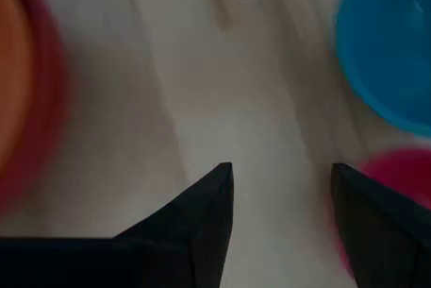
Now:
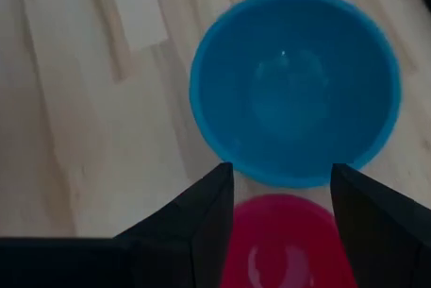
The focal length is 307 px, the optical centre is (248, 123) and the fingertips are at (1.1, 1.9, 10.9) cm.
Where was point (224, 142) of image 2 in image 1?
[369, 86]
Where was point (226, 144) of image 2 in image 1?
[371, 88]
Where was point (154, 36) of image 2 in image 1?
out of view
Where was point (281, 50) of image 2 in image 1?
[415, 0]
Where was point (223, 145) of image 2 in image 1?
[368, 89]
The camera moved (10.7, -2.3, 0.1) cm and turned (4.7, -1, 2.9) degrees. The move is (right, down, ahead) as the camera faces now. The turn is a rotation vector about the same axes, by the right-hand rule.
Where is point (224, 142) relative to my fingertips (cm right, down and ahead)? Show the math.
In image 1: (369, 86)
Lens distortion: small
Without the rotation = (369, 86) rotated by (-4.7, 1, -2.9) degrees = (373, 105)
Disparity in x = 373 − 224 = 149 px
Pixels from centre = 373 − 248 = 125 px
Depth = (focal length × move right − pixels from centre × move ahead) ÷ disparity = (307 × 10.7 − 125 × 0.1) ÷ 149 = (3284.9 − 12.5) ÷ 149 = 3272.4 ÷ 149 = 22.0 cm
Right of the camera = (x − centre x) × depth ÷ focal length = (224 − 248) × 22.0 ÷ 307 = -1.7 cm
Down from the camera = (y − centre y) × depth ÷ focal length = (142 − 123) × 22.0 ÷ 307 = 1.4 cm
Offset = (right, down, depth) − fingertips = (-1.7, 1.4, 22.0) − (1.1, 1.9, 10.9) = (-2.8, -0.5, 11.1) cm
Between the fingers? no
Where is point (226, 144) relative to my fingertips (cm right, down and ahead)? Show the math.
In image 1: (371, 88)
Lens distortion: small
Without the rotation = (371, 88) rotated by (-4.7, 1, -2.9) degrees = (375, 107)
Disparity in x = 375 − 226 = 149 px
Pixels from centre = 375 − 248 = 127 px
Depth = (focal length × move right − pixels from centre × move ahead) ÷ disparity = (307 × 10.7 − 127 × 0.1) ÷ 149 = (3284.9 − 12.7) ÷ 149 = 3272.2 ÷ 149 = 22.0 cm
Right of the camera = (x − centre x) × depth ÷ focal length = (226 − 248) × 22.0 ÷ 307 = -1.6 cm
Down from the camera = (y − centre y) × depth ÷ focal length = (144 − 123) × 22.0 ÷ 307 = 1.5 cm
Offset = (right, down, depth) − fingertips = (-1.6, 1.5, 22.0) − (1.1, 1.9, 10.9) = (-2.7, -0.4, 11.1) cm
Between the fingers? no
